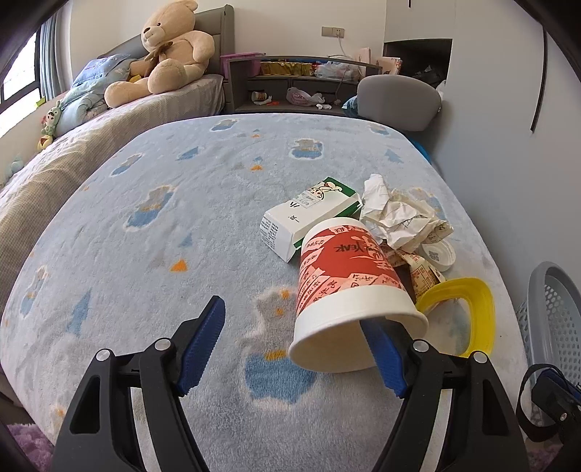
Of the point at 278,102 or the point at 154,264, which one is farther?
the point at 278,102

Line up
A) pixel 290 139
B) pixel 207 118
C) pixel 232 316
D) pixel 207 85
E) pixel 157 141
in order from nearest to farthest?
pixel 232 316 < pixel 290 139 < pixel 157 141 < pixel 207 118 < pixel 207 85

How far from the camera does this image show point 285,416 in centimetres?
10.5

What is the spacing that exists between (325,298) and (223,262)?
112 mm

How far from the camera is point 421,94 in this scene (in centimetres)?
57.9

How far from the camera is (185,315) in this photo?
14.7 cm

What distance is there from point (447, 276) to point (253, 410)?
19.5 centimetres

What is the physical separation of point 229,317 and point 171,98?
3.368 ft

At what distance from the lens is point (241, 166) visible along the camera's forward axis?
0.291m

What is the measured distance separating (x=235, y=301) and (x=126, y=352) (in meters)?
0.100

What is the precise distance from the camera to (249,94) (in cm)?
118.5

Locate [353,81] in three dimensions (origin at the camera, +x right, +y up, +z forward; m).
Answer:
(0.409, 1.095, 1.134)

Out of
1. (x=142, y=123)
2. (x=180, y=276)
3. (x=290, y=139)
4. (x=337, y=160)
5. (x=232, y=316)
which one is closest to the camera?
(x=232, y=316)

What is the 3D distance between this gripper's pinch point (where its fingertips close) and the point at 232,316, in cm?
4.8

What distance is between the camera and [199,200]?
239mm

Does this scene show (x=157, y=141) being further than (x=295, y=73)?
No

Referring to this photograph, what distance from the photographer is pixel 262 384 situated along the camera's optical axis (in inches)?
4.67

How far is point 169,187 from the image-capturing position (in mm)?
259

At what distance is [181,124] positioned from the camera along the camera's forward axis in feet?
1.510

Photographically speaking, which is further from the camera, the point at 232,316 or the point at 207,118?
the point at 207,118

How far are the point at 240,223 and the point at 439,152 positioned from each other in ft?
2.976

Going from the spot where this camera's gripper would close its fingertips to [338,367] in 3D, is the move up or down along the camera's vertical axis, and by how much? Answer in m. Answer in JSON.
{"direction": "down", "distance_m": 0.035}

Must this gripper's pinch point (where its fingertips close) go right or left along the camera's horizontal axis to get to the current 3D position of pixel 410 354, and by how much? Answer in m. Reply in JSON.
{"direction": "right", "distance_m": 0.045}

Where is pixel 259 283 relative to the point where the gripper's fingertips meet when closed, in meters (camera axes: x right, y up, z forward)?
(-0.024, 0.007, 0.038)

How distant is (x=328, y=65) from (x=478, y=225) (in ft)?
4.251

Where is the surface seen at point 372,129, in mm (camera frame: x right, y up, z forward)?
(180, 265, 427)

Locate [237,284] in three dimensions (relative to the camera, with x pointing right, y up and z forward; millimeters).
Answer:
(-42, -28, 167)
